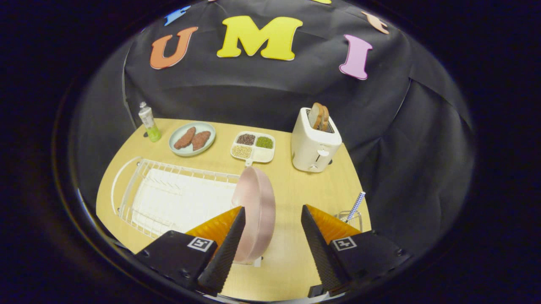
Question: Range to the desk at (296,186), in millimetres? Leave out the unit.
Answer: 435

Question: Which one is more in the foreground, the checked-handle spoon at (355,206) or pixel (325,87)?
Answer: checked-handle spoon at (355,206)

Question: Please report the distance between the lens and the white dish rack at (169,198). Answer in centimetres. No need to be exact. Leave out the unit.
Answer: 29

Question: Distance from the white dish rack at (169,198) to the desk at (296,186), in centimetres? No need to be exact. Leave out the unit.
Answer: 40

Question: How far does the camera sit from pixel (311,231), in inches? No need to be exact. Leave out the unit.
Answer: 4

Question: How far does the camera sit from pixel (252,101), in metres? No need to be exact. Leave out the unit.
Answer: 0.60

